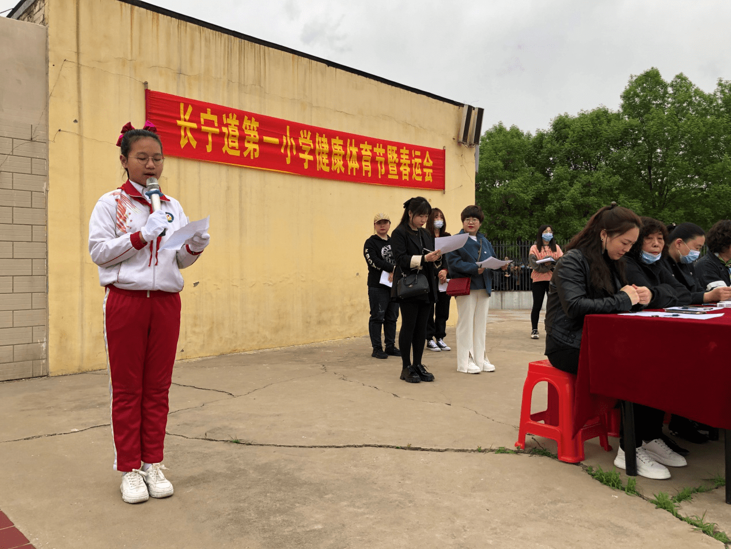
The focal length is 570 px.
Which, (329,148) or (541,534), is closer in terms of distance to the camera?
(541,534)

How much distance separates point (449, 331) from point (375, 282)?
2919mm

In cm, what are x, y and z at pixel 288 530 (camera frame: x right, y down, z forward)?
(-34, 112, 252)

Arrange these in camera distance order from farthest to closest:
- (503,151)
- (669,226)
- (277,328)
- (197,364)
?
(503,151) → (277,328) → (197,364) → (669,226)

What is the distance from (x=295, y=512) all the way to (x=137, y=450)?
859 millimetres

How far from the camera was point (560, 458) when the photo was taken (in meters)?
3.42

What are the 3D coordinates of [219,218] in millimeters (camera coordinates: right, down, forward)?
(-1787, -682, 7043)

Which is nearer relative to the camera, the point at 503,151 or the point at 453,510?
the point at 453,510

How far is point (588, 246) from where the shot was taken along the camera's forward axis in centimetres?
347

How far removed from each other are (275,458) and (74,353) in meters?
3.47

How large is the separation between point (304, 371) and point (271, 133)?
332cm

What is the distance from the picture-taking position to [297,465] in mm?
3312

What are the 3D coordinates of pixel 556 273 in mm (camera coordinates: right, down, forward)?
(1145, -5, 3439)

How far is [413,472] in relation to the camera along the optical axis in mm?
3234

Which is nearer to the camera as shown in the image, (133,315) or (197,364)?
(133,315)

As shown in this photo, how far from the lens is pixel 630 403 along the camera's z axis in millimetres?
3129

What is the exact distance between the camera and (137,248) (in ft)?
8.66

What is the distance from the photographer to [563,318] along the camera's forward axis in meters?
3.45

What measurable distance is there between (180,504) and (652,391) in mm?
2429

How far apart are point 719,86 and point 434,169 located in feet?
82.5

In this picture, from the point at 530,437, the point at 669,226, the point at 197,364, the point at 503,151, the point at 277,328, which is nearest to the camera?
the point at 530,437

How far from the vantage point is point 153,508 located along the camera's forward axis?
276cm

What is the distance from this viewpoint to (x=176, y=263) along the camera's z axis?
2.96 metres
